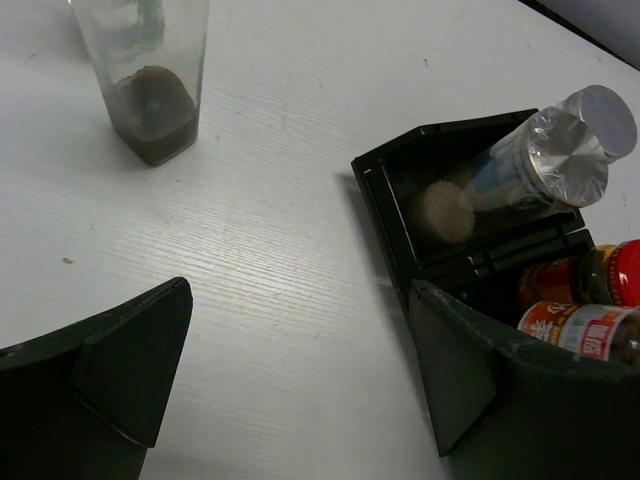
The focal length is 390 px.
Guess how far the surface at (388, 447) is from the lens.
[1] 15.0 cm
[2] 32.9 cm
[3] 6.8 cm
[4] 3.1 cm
[2] 32.9 cm
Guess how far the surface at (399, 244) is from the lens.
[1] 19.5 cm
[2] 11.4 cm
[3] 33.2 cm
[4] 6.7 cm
[3] 33.2 cm
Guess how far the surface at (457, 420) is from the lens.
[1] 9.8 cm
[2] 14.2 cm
[1] 9.8 cm
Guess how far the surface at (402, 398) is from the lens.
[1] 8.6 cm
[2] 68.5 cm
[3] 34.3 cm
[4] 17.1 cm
[3] 34.3 cm
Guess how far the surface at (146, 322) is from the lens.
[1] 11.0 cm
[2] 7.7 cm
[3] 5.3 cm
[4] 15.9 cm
[1] 11.0 cm
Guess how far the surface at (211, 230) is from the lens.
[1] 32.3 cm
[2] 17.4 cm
[1] 32.3 cm
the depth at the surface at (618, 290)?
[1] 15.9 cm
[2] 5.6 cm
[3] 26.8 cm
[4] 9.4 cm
[3] 26.8 cm
